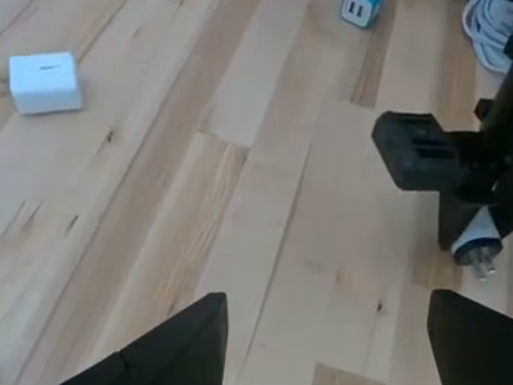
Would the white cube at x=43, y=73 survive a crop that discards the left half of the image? No.
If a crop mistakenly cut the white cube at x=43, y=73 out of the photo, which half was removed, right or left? Left.
